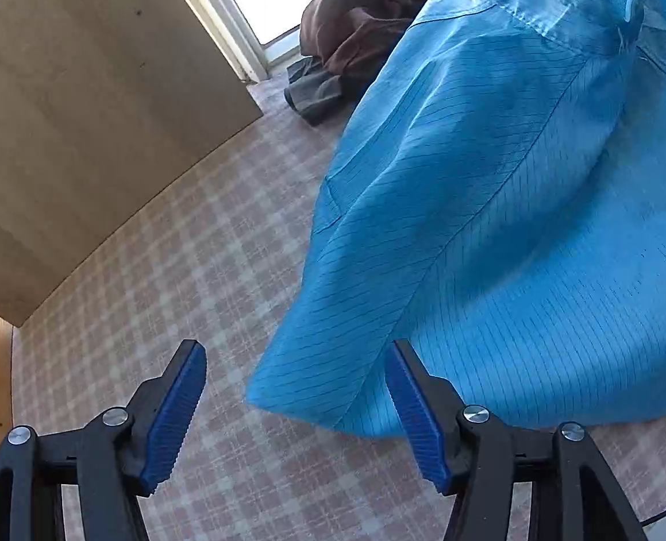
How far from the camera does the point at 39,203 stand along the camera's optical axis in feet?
1.101

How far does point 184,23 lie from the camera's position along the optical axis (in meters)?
0.291

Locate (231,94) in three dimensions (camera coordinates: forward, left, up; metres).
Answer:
(0.377, 0.120, 0.213)

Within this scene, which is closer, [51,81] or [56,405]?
[51,81]

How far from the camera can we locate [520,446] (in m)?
0.071

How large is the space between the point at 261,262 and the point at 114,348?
0.729ft

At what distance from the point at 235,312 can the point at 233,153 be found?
0.228 m

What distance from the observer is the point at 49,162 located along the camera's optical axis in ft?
1.019

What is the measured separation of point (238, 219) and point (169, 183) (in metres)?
0.126

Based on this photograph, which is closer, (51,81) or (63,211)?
(51,81)

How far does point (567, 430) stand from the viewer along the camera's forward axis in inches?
2.77

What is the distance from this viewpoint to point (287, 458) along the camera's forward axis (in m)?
0.261

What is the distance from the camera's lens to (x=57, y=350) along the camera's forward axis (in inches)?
15.96

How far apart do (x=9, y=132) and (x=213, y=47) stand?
27.0 cm

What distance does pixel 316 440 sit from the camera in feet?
0.861

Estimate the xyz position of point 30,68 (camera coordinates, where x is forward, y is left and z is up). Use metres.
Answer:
(0.228, 0.322, 0.217)

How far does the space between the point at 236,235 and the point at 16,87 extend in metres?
0.325

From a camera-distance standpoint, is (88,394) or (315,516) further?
(88,394)

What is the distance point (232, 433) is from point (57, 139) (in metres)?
0.380

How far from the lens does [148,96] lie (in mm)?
329

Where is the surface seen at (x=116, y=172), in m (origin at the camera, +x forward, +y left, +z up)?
(0.371, 0.269, 0.122)
